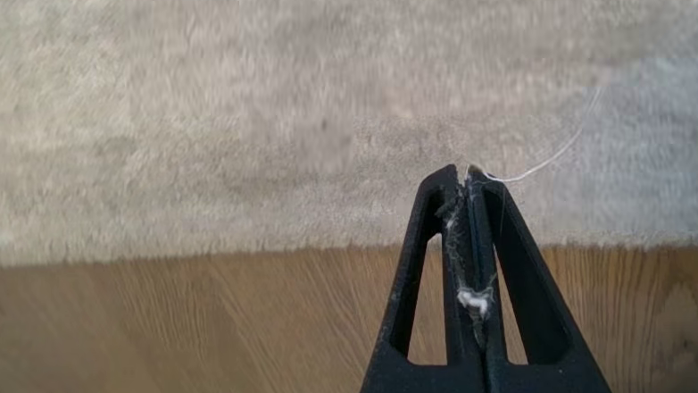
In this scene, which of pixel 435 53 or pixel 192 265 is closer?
pixel 435 53

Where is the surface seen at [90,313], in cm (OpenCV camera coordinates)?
(-26.4, 12.2, 62.4)

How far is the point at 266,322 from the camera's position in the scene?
0.566 m

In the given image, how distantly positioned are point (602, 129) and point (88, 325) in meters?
0.543

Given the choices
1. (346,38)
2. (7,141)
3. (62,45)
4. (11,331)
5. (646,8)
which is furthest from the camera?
(11,331)

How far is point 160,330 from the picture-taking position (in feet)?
2.011

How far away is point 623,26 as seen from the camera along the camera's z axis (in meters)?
0.334

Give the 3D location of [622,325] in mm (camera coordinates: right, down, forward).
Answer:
(230, 109, 463)

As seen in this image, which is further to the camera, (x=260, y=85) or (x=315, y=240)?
(x=315, y=240)

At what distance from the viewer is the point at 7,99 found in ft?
1.582

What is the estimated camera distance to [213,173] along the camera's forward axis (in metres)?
0.472

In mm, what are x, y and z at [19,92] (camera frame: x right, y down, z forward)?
(-251, -79, 476)

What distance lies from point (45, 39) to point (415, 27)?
268mm

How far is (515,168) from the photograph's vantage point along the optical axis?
15.65 inches

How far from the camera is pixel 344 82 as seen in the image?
0.400 metres

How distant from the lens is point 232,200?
48.1 centimetres

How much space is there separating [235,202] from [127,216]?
0.107m

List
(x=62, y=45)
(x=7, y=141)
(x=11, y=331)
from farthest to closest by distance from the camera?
(x=11, y=331) → (x=7, y=141) → (x=62, y=45)

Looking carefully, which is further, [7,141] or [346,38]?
[7,141]

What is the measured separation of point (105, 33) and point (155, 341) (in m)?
0.331

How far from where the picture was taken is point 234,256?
1.735 feet

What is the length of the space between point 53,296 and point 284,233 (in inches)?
11.48

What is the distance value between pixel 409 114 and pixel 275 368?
32.8 cm
